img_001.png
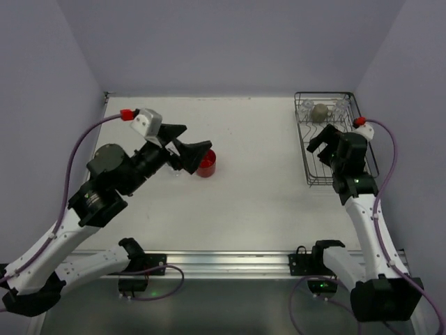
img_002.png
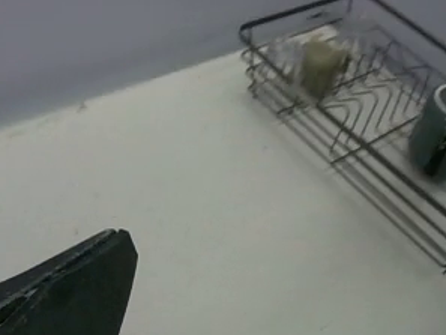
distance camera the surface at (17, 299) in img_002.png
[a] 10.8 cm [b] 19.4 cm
a
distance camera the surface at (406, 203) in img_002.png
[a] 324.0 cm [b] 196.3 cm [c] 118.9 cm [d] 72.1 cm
d
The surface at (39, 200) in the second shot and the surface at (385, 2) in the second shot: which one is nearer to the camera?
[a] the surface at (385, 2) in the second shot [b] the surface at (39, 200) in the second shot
b
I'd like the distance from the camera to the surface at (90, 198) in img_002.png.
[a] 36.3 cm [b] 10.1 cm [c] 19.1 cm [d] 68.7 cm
d
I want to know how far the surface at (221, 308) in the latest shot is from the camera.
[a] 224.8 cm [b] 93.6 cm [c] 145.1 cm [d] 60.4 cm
d
